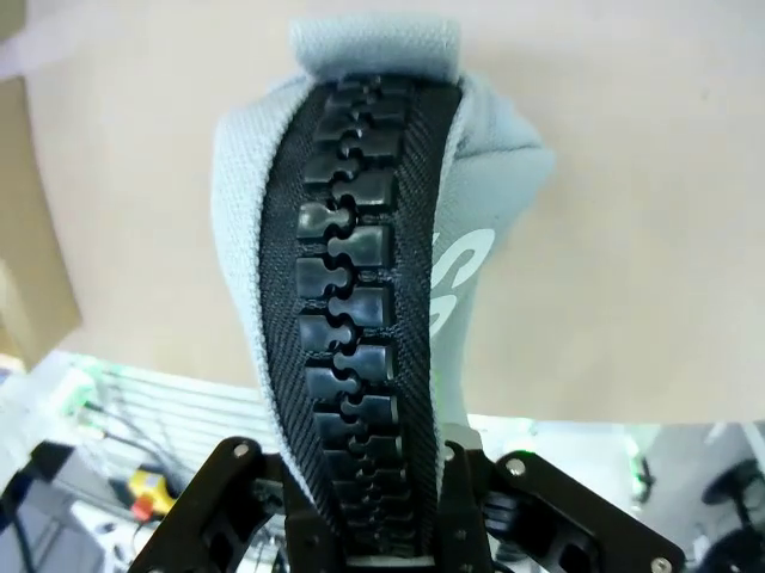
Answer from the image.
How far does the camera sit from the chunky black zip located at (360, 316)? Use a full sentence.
From where the picture was taken, the chunky black zip located at (360, 316) is about 6 centimeters away.
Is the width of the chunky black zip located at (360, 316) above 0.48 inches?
Yep
